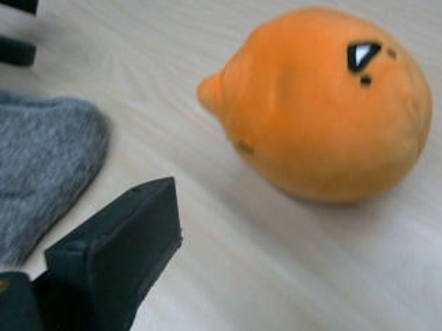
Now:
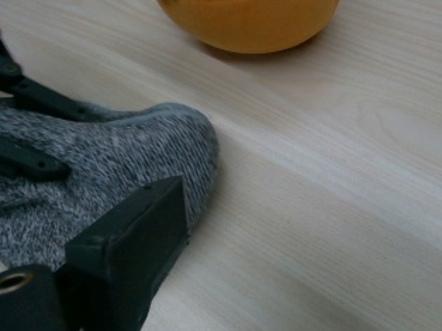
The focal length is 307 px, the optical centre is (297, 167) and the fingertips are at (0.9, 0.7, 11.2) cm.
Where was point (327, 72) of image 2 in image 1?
[391, 223]
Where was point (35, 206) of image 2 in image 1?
out of view
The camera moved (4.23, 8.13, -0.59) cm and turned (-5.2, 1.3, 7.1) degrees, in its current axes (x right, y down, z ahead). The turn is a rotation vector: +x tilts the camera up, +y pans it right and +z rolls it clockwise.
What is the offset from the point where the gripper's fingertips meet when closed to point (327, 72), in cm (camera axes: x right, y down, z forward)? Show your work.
In image 1: (391, 223)
Lens distortion: small
Without the rotation = (391, 223) rotated by (5.2, -1.3, -7.1) degrees = (387, 183)
Shift in y = 183 - 72 = 111 px
Pixels from centre = 183 - 167 = 16 px
Depth = (focal length × move down - pixels from centre × move ahead) / shift = (307 × 8.13 - 16 × (-0.59)) / 111 = (2495.91 - (-9.44)) / 111 = 2505.35 / 111 = 22.6 cm
Right of the camera = (x - centre x) × depth / focal length = (327 - 297) × 22.6 / 307 = 2.2 cm
Down from the camera = (y - centre y) × depth / focal length = (72 - 167) × 22.6 / 307 = -7.0 cm
Offset = (right, down, depth) - fingertips = (2.2, -7.0, 22.6) - (0.9, 0.7, 11.2) = (1.3, -7.7, 11.4) cm
Would the fingertips close on that exact spot? no
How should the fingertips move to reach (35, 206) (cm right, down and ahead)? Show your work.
In image 1: out of view, so can't triangulate
Depth by eye ≈ 15.0 cm
Right of the camera = (x - centre x) × depth / focal length = (35 - 297) × 15.0 / 307 = -12.8 cm
Down from the camera = (y - centre y) × depth / focal length = (206 - 167) × 15.0 / 307 = 1.9 cm
Offset = (right, down, depth) - fingertips = (-12.8, 1.9, 15.0) - (0.9, 0.7, 11.2) = (-13.7, 1.2, 3.8) cm
Would the fingertips close on that exact spot? no
